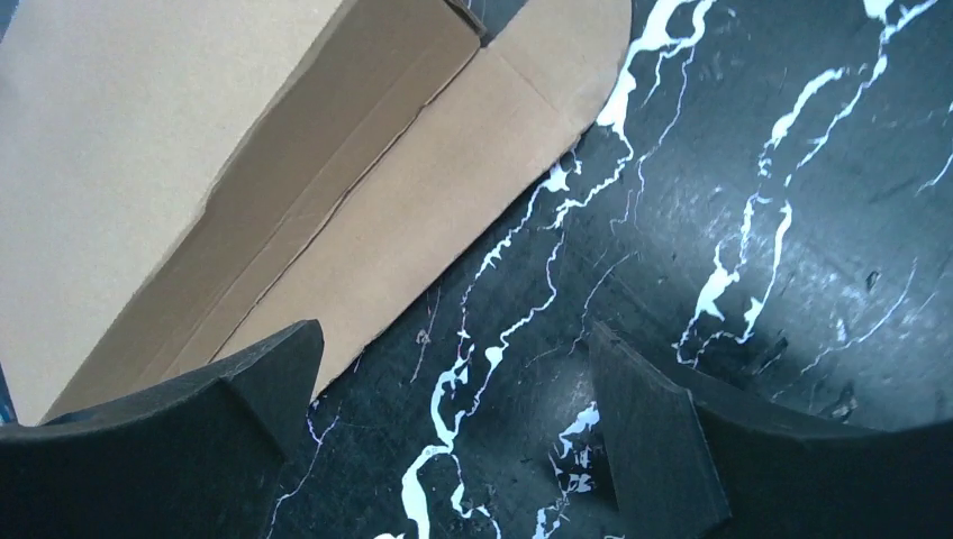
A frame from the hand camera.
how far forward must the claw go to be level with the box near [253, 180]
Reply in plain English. In the pointing direction, the distance still to close between the jaws and the box is 5.7 centimeters.
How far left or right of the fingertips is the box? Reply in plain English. The lateral shift required before the jaws line up with the box is 7.2 centimeters left.
